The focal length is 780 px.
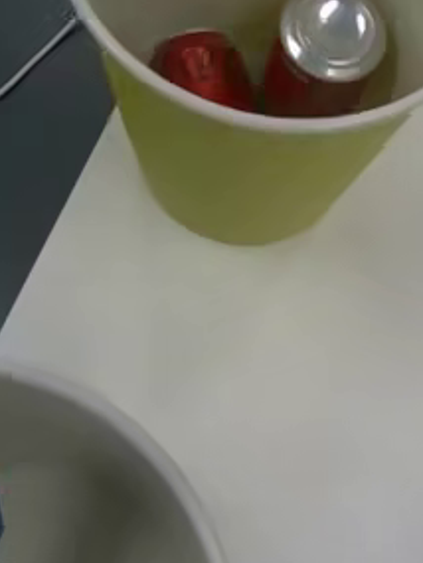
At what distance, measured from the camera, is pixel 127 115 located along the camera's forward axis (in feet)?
1.33

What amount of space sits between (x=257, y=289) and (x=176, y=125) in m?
0.22

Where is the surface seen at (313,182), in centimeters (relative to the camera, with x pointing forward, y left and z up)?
(41.5, -5.5, 5.3)

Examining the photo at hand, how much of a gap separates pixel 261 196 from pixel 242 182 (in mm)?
28

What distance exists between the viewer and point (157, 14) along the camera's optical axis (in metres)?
0.50

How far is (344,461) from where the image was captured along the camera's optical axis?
20.29 inches

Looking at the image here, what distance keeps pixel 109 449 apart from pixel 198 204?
7.69 inches

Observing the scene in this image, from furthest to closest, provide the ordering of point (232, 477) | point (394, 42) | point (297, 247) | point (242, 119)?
point (297, 247)
point (232, 477)
point (394, 42)
point (242, 119)

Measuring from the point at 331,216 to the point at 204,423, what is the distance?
176 mm

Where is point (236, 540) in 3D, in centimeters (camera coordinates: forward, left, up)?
(49.9, -1.6, -16.6)

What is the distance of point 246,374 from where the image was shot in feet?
1.74

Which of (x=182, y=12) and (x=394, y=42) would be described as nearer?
(x=394, y=42)

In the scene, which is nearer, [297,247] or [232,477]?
[232,477]

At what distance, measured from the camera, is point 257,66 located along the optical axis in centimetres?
56.5

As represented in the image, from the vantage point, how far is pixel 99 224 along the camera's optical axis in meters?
0.56

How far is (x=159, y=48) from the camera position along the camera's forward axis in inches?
19.58

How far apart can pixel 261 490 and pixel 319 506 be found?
0.128ft

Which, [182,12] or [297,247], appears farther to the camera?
[297,247]

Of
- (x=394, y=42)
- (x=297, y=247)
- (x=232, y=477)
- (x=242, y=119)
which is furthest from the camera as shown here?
(x=297, y=247)

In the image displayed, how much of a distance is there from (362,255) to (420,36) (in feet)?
0.58

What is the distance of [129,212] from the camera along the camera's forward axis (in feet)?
1.85

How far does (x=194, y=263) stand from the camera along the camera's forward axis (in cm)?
55.3

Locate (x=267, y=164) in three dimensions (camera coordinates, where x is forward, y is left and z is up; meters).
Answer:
(0.370, -0.027, 0.056)
